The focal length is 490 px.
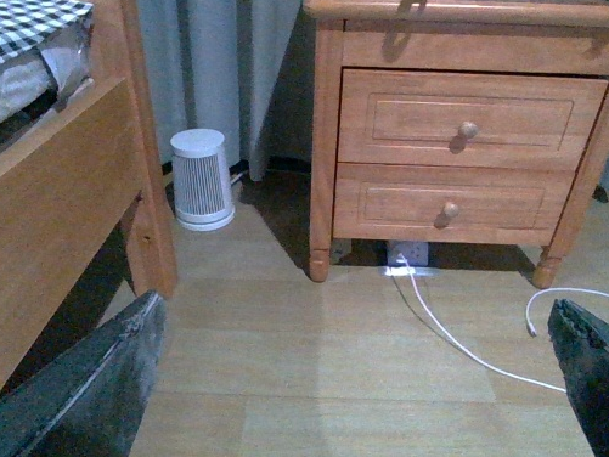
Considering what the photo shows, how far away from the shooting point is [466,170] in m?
0.736

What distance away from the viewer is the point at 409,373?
0.730 meters

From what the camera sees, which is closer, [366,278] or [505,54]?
[505,54]

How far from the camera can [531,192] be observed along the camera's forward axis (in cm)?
75.0

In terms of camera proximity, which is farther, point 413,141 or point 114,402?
point 413,141

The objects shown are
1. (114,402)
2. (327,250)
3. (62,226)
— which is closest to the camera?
(114,402)

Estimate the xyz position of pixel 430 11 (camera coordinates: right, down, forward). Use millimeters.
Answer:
(159, -272, 595)

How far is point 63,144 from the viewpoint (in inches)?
18.68

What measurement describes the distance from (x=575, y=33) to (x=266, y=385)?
642mm

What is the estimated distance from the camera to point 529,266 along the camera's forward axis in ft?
3.060

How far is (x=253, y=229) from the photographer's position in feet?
3.406

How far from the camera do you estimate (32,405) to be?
70 mm

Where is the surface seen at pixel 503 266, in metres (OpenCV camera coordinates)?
(0.385, 0.074, 0.931)

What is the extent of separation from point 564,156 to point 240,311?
1.877 ft

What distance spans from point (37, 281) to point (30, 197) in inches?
3.04

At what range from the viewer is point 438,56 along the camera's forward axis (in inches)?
25.10

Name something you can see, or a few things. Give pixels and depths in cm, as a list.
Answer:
- nightstand (472, 142): 70.9 cm

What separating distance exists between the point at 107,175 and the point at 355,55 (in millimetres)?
354
